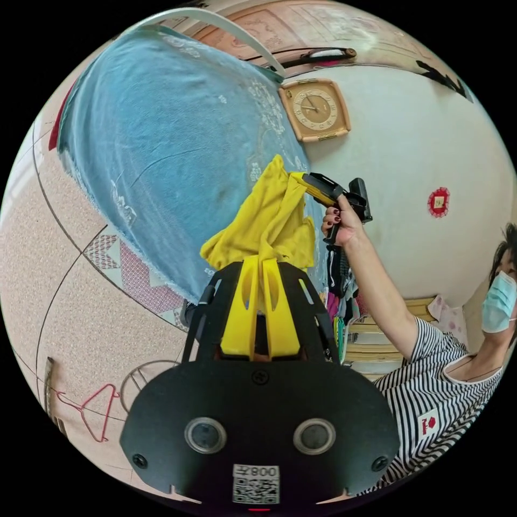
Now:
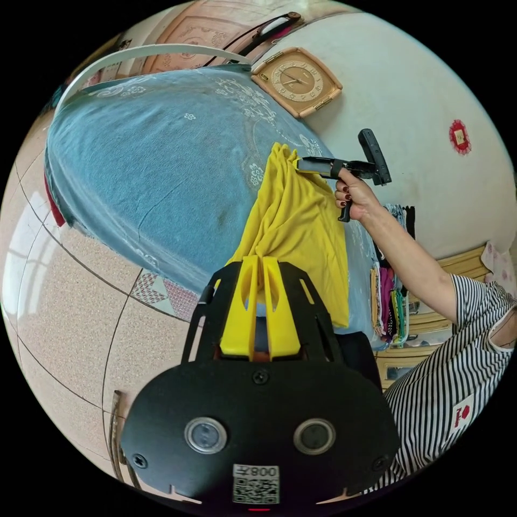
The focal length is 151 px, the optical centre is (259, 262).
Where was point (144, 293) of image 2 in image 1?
[97, 255]
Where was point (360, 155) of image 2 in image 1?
hidden
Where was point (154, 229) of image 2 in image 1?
[160, 177]
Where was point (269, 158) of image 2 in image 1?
[269, 164]
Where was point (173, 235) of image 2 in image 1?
[174, 190]
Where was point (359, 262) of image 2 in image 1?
[312, 282]
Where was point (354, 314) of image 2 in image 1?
hidden
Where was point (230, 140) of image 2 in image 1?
[245, 135]
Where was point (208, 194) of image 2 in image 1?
[217, 169]
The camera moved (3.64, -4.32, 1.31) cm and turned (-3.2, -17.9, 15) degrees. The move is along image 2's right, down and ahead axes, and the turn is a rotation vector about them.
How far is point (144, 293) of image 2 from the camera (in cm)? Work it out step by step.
Same point in image 1: (97, 255)
Lens distortion: too large to triangulate
Estimated depth ≈ 56.1 cm
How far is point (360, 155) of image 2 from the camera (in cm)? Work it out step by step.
Same point in image 1: hidden, so can't triangulate
Estimated depth ≈ 76.1 cm
